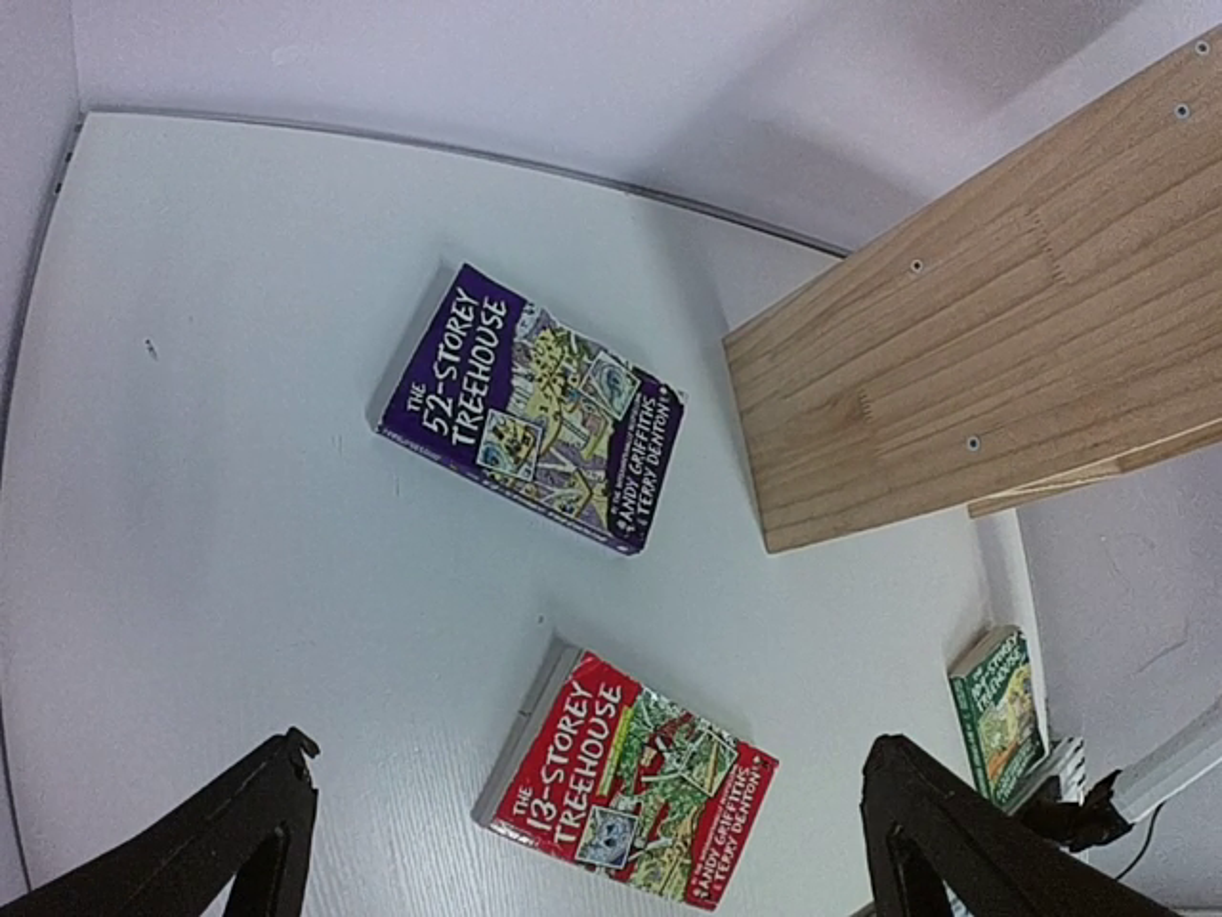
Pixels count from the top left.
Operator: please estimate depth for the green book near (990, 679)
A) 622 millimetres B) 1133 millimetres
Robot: A
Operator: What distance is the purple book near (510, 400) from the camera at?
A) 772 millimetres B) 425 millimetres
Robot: B
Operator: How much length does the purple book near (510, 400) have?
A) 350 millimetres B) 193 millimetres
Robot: B
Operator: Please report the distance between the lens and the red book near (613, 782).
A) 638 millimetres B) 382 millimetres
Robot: B
